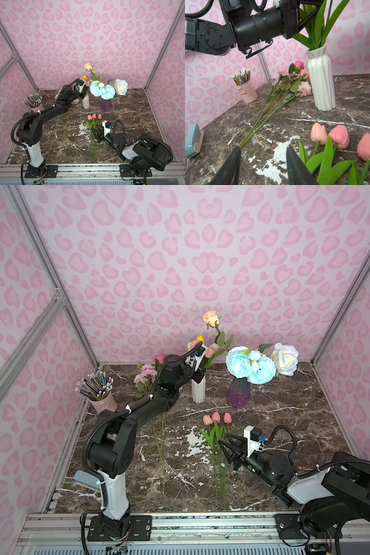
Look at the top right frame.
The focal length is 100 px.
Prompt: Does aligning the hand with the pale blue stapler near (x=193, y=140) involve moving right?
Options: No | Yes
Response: No

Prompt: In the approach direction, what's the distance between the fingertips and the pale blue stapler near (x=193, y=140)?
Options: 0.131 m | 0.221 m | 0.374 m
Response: 0.221 m

